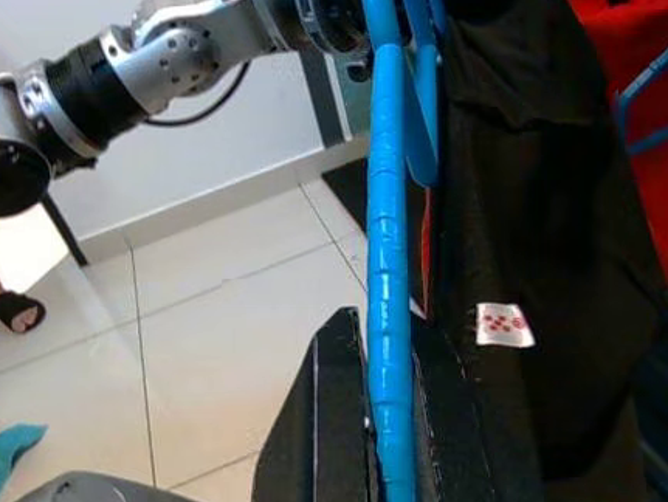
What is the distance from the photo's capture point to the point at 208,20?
33.1cm

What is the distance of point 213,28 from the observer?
1.097 ft

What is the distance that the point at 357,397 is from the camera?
0.251 ft

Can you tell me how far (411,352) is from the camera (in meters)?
0.082

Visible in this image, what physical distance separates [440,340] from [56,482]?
41.8 cm

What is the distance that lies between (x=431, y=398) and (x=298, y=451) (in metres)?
0.018

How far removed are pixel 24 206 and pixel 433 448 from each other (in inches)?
14.09

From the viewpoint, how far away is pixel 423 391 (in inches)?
3.07

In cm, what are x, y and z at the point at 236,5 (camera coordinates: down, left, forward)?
(-13.0, 5.2, 32.5)

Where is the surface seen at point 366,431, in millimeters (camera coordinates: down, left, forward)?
(21, -4, 73)

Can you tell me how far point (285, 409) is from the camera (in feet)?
0.266

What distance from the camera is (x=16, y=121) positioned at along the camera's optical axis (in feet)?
1.131

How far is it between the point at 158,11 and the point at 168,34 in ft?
0.044

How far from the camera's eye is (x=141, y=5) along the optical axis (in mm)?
345

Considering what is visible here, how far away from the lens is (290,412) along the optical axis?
0.261 feet

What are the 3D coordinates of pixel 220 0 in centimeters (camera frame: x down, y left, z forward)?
(-13.3, 6.1, 32.6)

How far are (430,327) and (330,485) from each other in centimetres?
3.2
